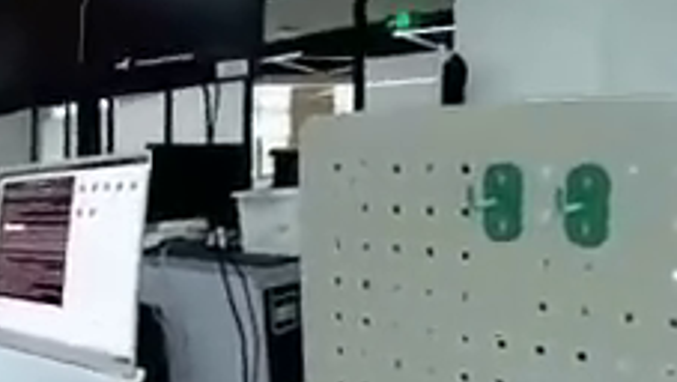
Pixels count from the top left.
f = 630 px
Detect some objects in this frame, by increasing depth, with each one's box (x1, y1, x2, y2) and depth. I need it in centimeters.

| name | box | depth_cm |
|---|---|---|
| white storage bin | [236, 188, 301, 257] | 230.4 |
| black computer monitor | [146, 143, 254, 227] | 286.9 |

